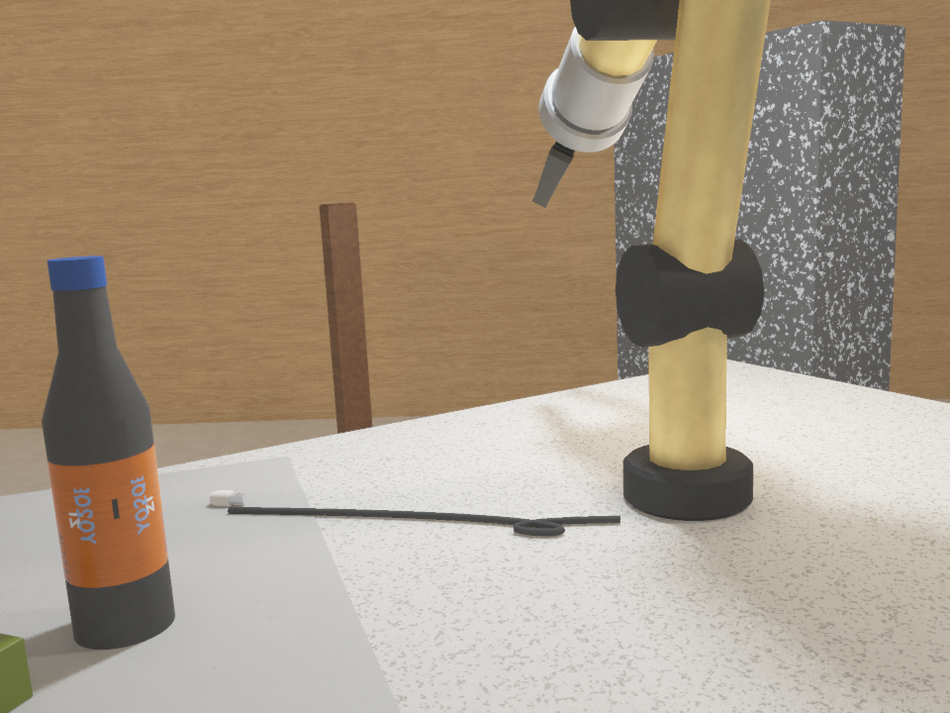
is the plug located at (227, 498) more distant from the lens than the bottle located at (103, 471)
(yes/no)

Yes

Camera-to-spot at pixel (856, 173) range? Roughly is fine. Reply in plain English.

I'd estimate 1475mm.

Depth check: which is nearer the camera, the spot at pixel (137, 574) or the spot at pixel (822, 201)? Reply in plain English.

I'd say the spot at pixel (137, 574).

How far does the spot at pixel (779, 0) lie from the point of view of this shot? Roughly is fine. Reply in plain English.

Looks like 3782mm.

